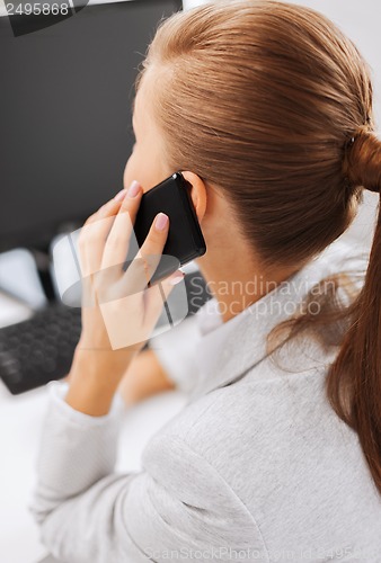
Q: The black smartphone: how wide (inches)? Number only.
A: 2.1
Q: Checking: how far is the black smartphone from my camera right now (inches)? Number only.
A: 30.2
